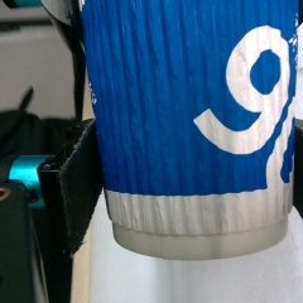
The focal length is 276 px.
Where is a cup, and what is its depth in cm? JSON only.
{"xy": [191, 114], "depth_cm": 7.1}
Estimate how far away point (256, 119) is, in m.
0.074
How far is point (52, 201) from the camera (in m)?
0.074
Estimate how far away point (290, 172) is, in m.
0.087
